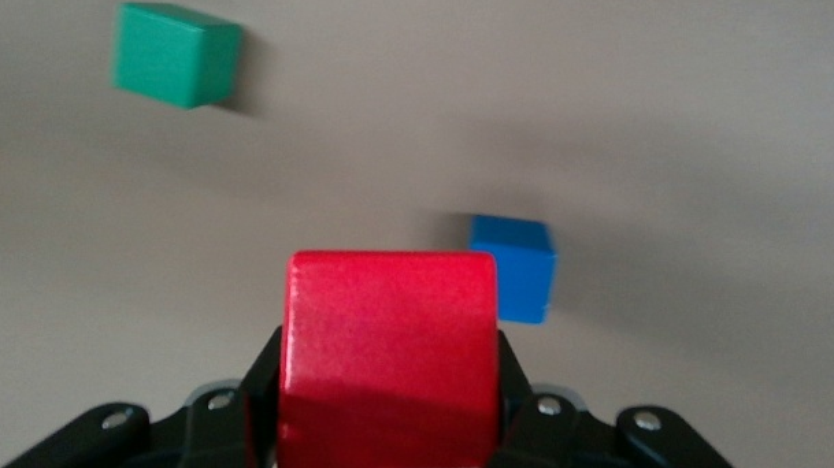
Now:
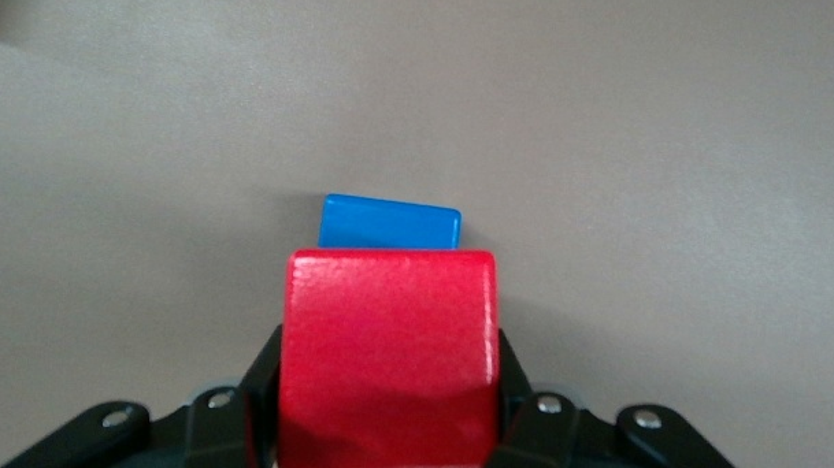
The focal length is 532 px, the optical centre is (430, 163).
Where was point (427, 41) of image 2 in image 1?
[539, 108]
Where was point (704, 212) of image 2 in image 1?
[743, 227]
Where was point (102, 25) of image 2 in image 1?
[314, 105]
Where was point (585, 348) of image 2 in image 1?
[641, 310]
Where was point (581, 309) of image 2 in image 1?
[641, 287]
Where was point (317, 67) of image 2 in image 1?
[459, 130]
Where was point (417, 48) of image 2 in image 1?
[531, 114]
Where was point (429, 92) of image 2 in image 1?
[539, 145]
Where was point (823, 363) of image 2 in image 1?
[820, 327]
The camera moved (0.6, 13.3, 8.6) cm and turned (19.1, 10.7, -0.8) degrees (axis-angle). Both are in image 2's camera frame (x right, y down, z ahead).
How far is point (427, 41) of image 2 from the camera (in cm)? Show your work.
Same point in image 1: (539, 108)
Lens distortion: small
Without the rotation = (539, 108) rotated by (-19.1, -10.7, 0.8) degrees = (438, 288)
Shift in y = 288 − 41 = 247 px
Pixels from centre = 288 − 163 = 125 px
Depth = (focal length × move down − pixels from centre × move ahead) / shift = (532 × 13.3 − 125 × 8.6) / 247 = (7075.6 − 1075) / 247 = 6000.6 / 247 = 24.3 cm
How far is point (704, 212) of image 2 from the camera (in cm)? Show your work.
Same point in image 1: (743, 227)
Lens distortion: small
Without the rotation = (743, 227) rotated by (-19.1, -10.7, 0.8) degrees = (642, 411)
Shift in y = 411 − 212 = 199 px
Pixels from centre = 411 − 163 = 248 px
Depth = (focal length × move down − pixels from centre × move ahead) / shift = (532 × 13.3 − 248 × 8.6) / 199 = (7075.6 − 2132.8) / 199 = 4942.8 / 199 = 24.8 cm
